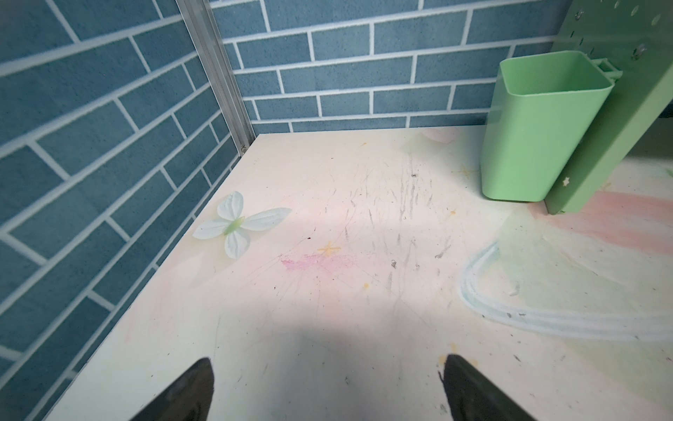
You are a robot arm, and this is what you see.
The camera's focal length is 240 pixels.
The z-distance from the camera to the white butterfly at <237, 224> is 29.8 centimeters.
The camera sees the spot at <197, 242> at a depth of 28.6 centimeters.
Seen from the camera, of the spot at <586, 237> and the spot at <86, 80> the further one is the spot at <86, 80>.
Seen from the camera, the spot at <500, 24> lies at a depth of 31.4 centimeters.
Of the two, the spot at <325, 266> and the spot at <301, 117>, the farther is the spot at <301, 117>.
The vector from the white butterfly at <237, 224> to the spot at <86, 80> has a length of 20.7 centimeters.
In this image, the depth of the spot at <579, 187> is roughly 20.5 centimeters.
